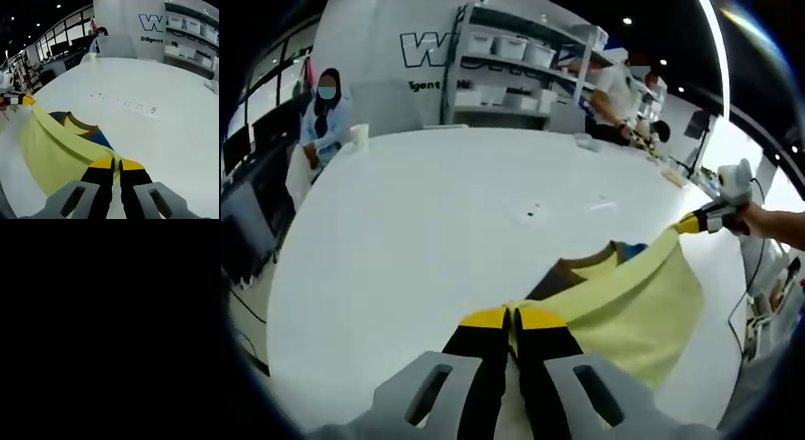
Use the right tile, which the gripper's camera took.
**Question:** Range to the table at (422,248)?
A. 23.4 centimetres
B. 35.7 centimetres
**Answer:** A

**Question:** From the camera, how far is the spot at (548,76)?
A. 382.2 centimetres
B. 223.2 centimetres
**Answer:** B

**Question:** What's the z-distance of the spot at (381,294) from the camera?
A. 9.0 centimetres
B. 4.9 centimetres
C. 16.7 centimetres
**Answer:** C

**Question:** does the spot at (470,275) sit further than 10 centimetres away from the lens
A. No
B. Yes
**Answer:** B

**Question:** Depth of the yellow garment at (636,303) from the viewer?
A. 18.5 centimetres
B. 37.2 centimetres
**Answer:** A

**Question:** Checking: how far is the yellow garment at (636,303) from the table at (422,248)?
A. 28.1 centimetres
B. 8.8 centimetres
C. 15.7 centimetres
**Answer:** A

